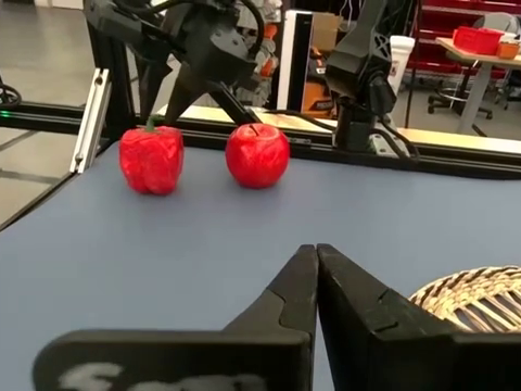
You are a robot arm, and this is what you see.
Starting at the pepper at (152,152) in the picture, which horizontal direction leads toward the red toy apple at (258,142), right or left? Right.
If a scanner moves across this frame left to right, which of the red toy apple or the pepper at (152,152) gets scanned earlier? The pepper.
